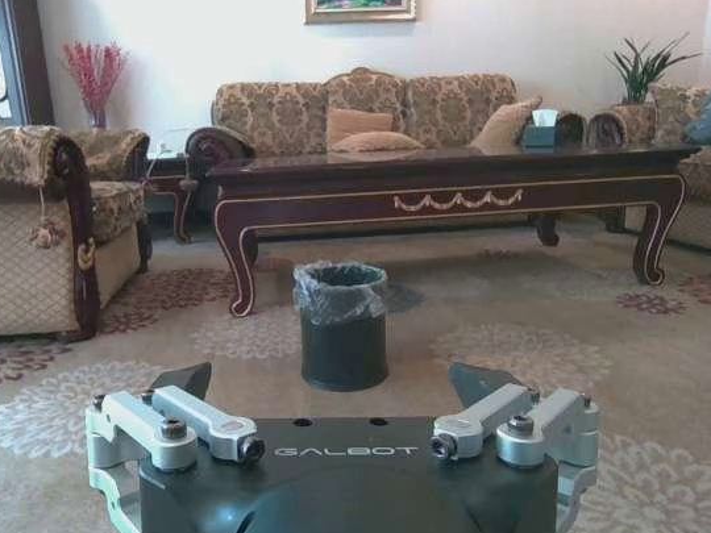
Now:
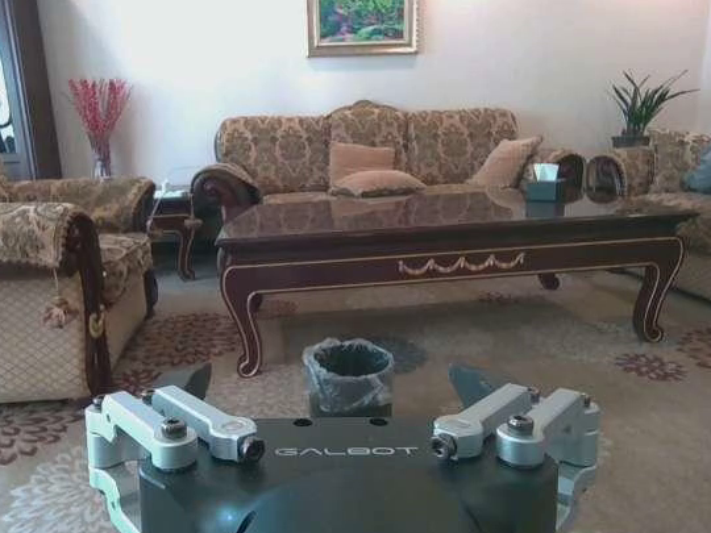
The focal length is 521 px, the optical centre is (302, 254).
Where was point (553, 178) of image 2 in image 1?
[552, 124]
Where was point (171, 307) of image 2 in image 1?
[165, 264]
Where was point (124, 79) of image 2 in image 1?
[120, 46]
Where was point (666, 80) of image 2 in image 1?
[667, 46]
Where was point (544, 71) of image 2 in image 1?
[544, 39]
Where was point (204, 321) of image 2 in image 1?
[198, 274]
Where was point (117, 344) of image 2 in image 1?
[108, 286]
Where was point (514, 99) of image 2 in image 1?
[514, 68]
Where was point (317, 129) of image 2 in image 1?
[315, 95]
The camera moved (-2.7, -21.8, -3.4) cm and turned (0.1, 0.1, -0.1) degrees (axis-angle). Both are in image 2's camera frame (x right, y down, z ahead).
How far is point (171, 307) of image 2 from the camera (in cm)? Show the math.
Match in image 1: (165, 264)
Lens distortion: small
Corrected for the turn = (165, 264) rotated by (-0.1, -0.1, 0.1) degrees = (164, 265)
Parallax in y = 265 - 307 = -42 px
Pixels from centre = 265 - 254 = 11 px
Depth = (focal length * move down - pixels from centre * move ahead) / parallax = (521 * (-21.8) - 11 * (-3.4)) / (-42) = (-11357.8 - (-37.4)) / (-42) = -11320.4 / (-42) = 269.5 cm
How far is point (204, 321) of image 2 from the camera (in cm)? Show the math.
Match in image 1: (198, 274)
Lens distortion: small
Corrected for the turn = (198, 274) rotated by (-0.1, -0.1, 0.1) degrees = (197, 275)
Parallax in y = 275 - 321 = -46 px
Pixels from centre = 275 - 254 = 21 px
Depth = (focal length * move down - pixels from centre * move ahead) / parallax = (521 * (-21.8) - 21 * (-3.4)) / (-46) = (-11357.8 - (-71.4)) / (-46) = -11286.4 / (-46) = 245.4 cm
